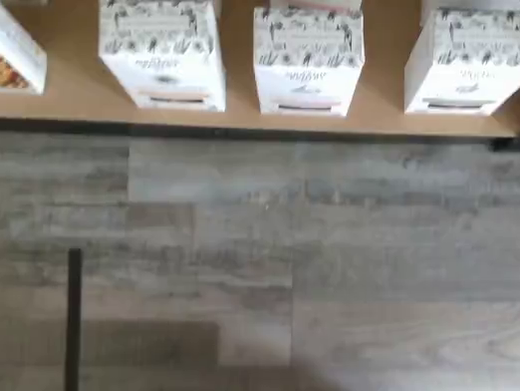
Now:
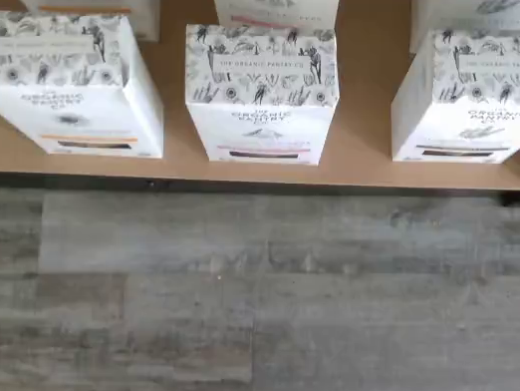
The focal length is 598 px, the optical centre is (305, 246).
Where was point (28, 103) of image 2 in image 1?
[139, 67]
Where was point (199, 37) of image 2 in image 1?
[264, 16]
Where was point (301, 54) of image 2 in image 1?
[337, 29]
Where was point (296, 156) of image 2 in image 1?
[329, 108]
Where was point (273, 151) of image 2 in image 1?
[312, 104]
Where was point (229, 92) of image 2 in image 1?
[285, 57]
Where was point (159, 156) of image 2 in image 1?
[223, 109]
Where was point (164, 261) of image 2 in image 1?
[224, 194]
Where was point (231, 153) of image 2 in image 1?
[280, 106]
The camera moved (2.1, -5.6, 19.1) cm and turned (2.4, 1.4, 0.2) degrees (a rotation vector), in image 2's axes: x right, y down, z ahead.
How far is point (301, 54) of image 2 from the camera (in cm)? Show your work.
In image 1: (337, 29)
Lens distortion: small
Corrected for the turn = (337, 29) rotated by (-2.4, -1.4, -0.2) degrees = (321, 57)
Shift in x = 321 - 301 = 20 px
Pixels from centre = 321 - 305 = 16 px
Depth = (focal length * move right - pixels from centre * move ahead) / shift = (598 * 2.1 - 16 * 19.1) / 20 = (1255.8 - 305.6) / 20 = 950.2 / 20 = 47.5 cm
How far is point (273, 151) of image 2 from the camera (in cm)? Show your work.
In image 1: (312, 104)
Lens distortion: small
Corrected for the turn = (312, 104) rotated by (-2.4, -1.4, -0.2) degrees = (297, 130)
Shift in x = 297 - 273 = 24 px
Pixels from centre = 297 - 305 = -8 px
Depth = (focal length * move right - pixels from centre * move ahead) / shift = (598 * 2.1 - (-8) * 19.1) / 24 = (1255.8 - (-152.8)) / 24 = 1408.6 / 24 = 58.7 cm
